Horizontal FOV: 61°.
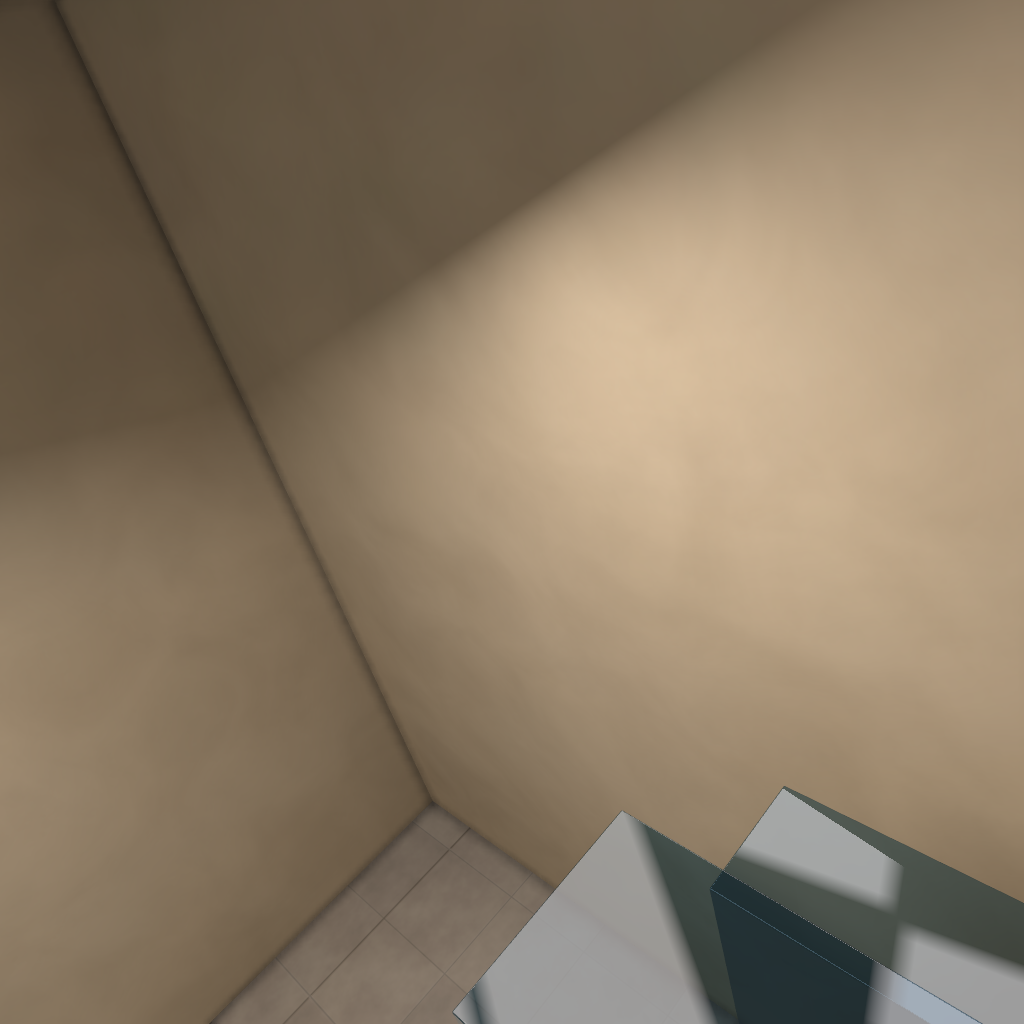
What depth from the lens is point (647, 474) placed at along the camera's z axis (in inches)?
51.23

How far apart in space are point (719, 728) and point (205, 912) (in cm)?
177.8

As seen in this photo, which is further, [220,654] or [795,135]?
[220,654]

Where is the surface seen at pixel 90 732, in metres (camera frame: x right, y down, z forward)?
(-1.047, 0.548, 2.154)

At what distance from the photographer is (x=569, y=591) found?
1.647m

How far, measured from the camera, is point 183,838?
95.18 inches

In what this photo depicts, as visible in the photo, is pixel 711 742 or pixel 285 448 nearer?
pixel 711 742

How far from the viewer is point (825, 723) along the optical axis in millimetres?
1341

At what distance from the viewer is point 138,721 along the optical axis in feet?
7.344

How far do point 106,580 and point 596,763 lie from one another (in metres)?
1.247

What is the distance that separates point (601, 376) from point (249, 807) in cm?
190.9

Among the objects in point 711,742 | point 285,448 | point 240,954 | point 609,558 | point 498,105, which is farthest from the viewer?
point 240,954

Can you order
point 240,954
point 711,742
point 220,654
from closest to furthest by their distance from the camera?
point 711,742 → point 220,654 → point 240,954

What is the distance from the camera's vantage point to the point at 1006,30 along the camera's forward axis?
694 millimetres

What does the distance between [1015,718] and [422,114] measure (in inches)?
43.67

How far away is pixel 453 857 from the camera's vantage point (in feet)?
9.529

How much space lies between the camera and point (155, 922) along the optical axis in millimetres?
2418

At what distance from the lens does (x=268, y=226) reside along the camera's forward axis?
165.7 cm

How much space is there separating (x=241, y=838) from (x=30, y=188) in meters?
1.813

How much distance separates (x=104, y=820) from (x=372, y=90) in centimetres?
191.5

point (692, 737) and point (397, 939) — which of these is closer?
point (692, 737)

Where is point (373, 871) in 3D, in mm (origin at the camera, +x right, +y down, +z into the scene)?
(-469, 1218, 2939)

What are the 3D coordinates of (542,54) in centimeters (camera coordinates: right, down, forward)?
(3.6, -53.3, 101.1)
